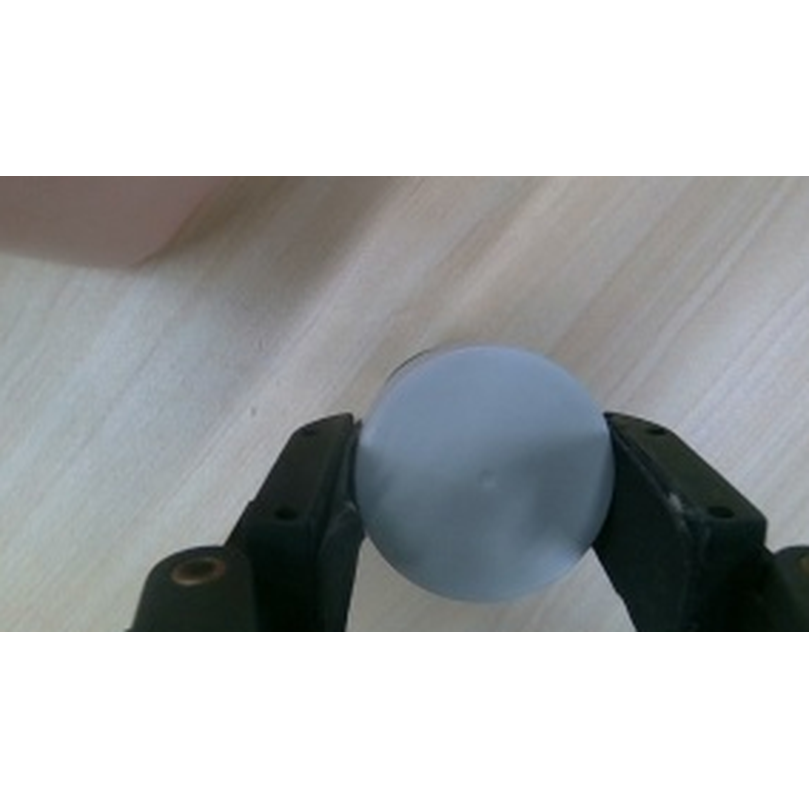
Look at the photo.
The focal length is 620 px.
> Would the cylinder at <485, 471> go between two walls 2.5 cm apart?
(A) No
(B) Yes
A
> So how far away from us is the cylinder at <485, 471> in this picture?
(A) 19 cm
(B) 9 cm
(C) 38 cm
B
